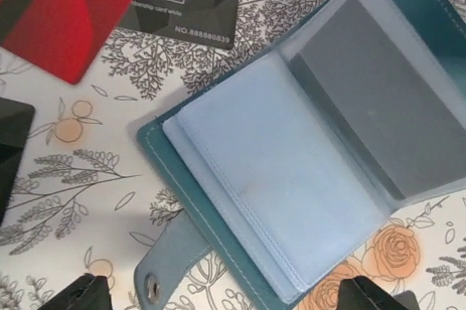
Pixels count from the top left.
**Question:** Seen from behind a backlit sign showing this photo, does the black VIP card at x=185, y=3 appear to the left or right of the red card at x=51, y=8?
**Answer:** left

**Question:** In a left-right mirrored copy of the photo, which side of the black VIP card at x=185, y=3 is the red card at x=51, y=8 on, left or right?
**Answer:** right

